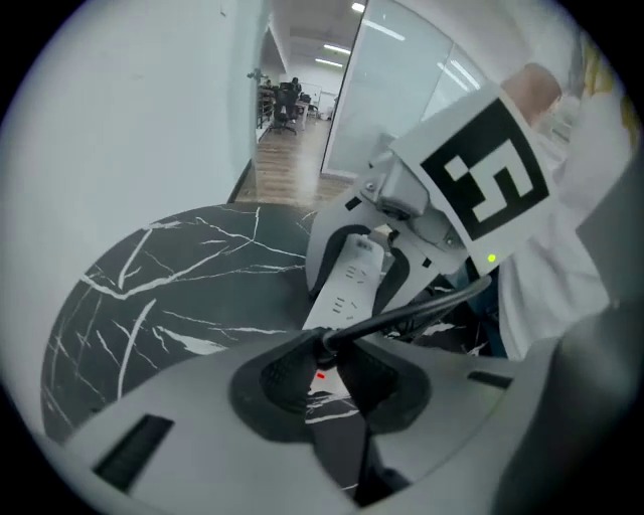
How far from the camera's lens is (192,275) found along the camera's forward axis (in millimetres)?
143

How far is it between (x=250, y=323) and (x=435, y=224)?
0.573ft

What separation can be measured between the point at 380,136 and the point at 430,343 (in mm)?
2162

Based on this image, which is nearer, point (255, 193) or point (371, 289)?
point (371, 289)

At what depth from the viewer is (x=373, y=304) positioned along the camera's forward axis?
142 mm

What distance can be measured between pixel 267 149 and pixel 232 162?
1350 millimetres

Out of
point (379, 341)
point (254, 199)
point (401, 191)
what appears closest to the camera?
point (401, 191)

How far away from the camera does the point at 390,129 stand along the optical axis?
140.8 cm

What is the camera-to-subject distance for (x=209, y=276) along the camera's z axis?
149mm

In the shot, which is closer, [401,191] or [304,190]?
[401,191]

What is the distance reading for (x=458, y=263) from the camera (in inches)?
3.62

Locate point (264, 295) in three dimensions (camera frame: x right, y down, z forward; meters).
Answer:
(-0.062, 0.040, 0.153)

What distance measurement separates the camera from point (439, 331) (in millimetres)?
172

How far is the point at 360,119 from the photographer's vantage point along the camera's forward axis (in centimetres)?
134.7

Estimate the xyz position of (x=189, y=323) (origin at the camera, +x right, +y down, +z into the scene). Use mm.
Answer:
(-131, 65, 115)

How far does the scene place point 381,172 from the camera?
8.6 cm

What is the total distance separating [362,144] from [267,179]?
1.240m
